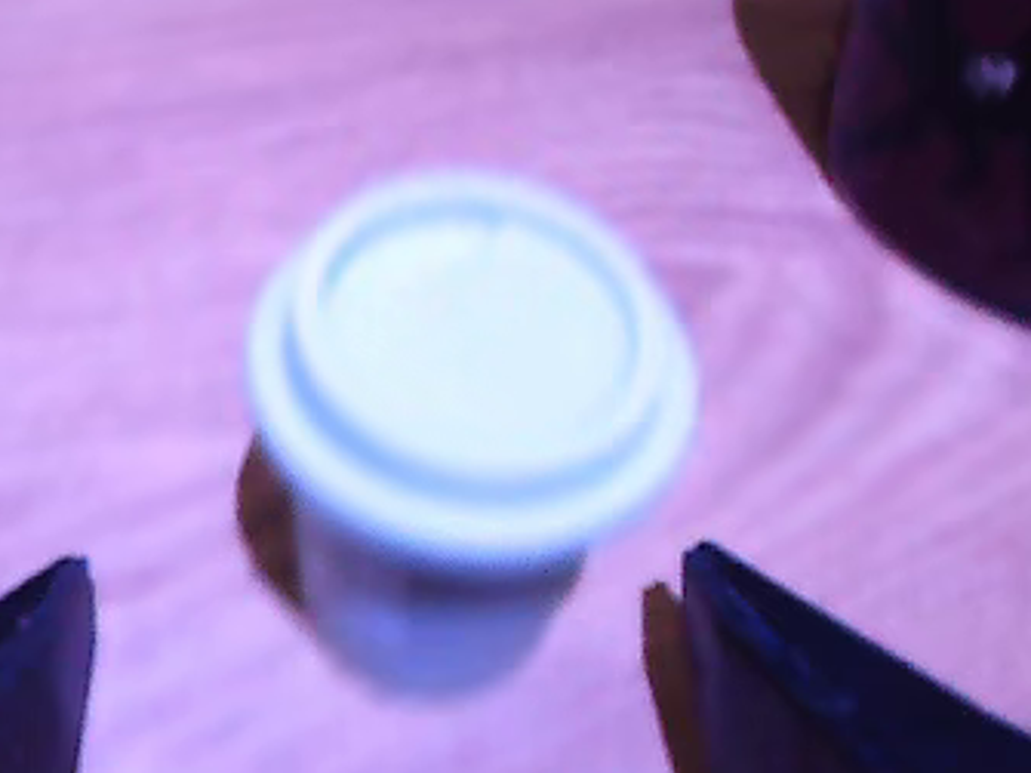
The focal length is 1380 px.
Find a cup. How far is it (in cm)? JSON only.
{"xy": [472, 368], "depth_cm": 10.9}
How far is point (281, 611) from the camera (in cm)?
13.9
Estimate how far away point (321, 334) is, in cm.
10.9
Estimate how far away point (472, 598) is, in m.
0.12
